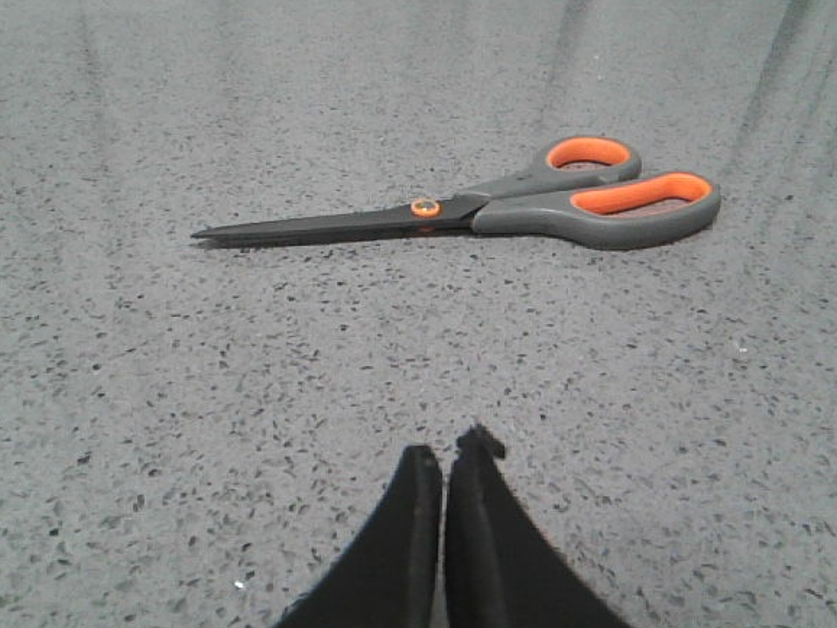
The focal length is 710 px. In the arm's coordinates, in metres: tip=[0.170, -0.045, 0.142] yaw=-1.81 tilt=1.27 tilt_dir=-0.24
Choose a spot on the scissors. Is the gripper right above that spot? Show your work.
Scissors: pixel (489, 209)
Where the gripper would land: (431, 623)
Error right in the picture ≈ 0.018 m
Error up in the picture ≈ 0.153 m
Picture right, in the arm's axes = (cos(yaw), sin(yaw)) = (cos(-1.81), sin(-1.81)) = (-0.237, -0.972)
Picture up, in the arm's axes = (-sin(yaw), cos(yaw)) = (0.972, -0.237)
Move = error right · picture right + error up · picture up = 0.018 · (-0.237, -0.972) + 0.153 · (0.972, -0.237) = (0.144, -0.054) m
Goal = tip + move = (0.170, -0.045) + (0.144, -0.054) = (0.314, -0.099) m
Length of the move = √(0.144² + (-0.054)²) = 0.154 m
Lined up (within 0.02 m)? 0.154 ≥ 0.02, so no
